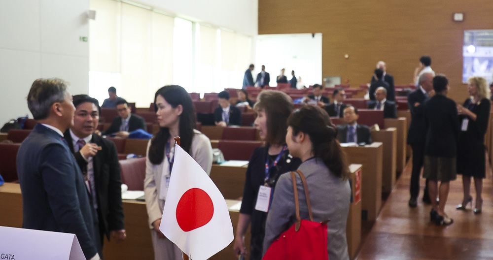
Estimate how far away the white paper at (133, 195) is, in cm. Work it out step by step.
Opposite edges: (121, 195), (144, 195)
True size ≈ 15.3 cm
Apparent size = 144 − 121 = 23 px
Focal length ≈ 510 px
Depth = focal length × true size / apparent size = 510 × 15.3 / 23 = 339.3 cm
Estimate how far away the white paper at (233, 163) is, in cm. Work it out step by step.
Opposite edges: (219, 164), (247, 165)
True size ≈ 26.1 cm
Apparent size = √((247 − 219)² + (165 − 164)²) = 28 px
Depth = focal length × true size / apparent size = 510 × 26.1 / 28 = 475.4 cm
